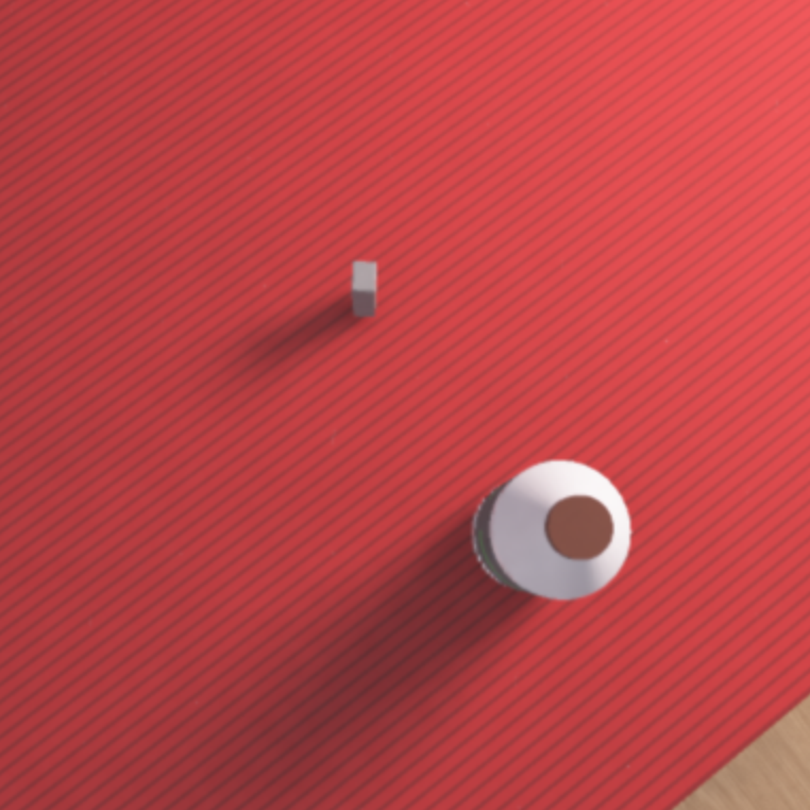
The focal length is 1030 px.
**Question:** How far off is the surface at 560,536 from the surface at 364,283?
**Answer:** 20.2 cm

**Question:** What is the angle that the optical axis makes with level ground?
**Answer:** 82°

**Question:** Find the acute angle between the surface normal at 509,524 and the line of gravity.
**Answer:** 58°

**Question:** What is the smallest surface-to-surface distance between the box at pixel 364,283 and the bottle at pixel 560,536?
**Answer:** 13.2 cm

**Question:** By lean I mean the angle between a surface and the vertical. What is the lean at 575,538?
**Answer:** 90°

